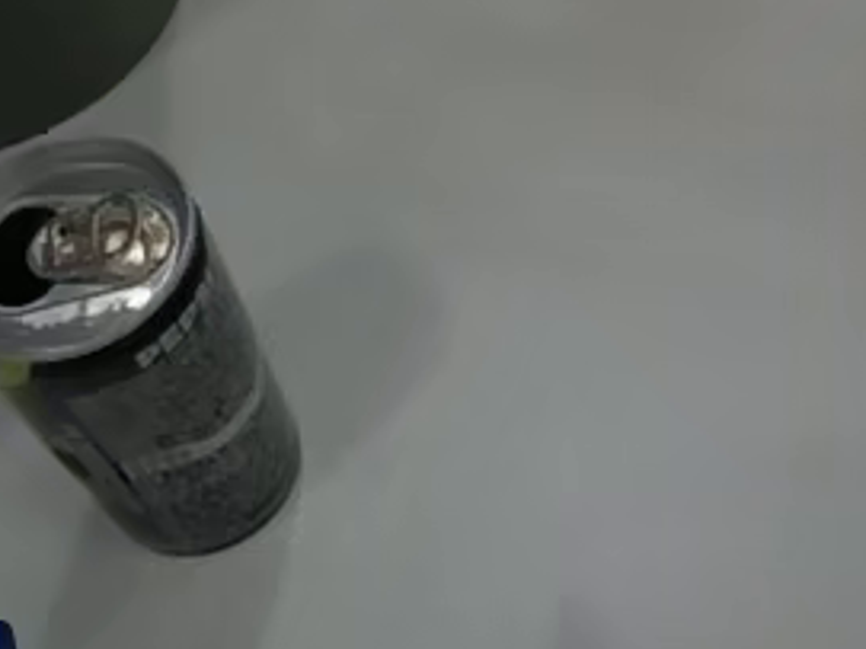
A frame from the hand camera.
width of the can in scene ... 5cm
